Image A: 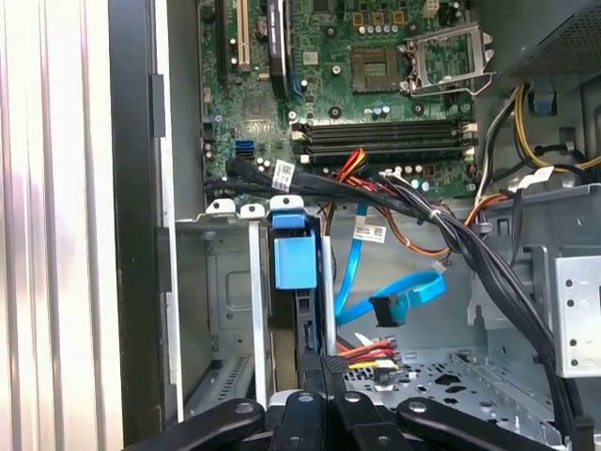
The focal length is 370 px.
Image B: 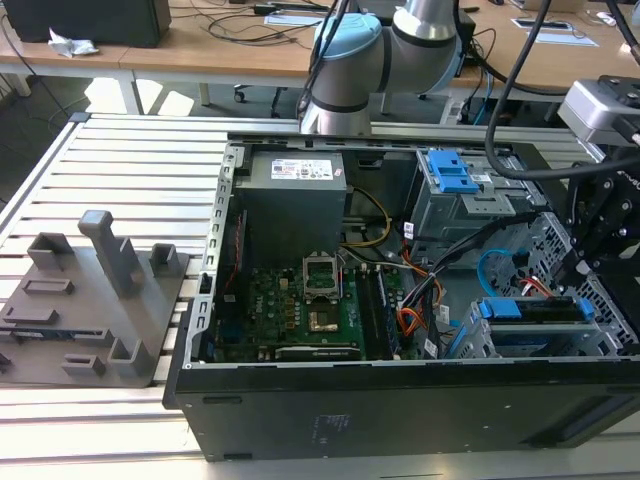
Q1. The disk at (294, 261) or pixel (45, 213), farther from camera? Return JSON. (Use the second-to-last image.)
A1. {"estimate": "pixel (45, 213)"}

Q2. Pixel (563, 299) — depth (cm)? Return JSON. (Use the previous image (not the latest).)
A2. {"estimate_cm": 18.7}

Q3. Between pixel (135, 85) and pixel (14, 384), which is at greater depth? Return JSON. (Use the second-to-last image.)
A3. {"estimate": "pixel (14, 384)"}

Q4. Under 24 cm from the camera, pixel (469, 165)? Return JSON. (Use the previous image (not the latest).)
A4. {"estimate": false}

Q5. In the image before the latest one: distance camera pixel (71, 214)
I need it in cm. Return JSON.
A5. {"estimate_cm": 35.2}

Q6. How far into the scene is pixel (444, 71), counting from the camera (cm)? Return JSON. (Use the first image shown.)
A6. {"estimate_cm": 33.4}

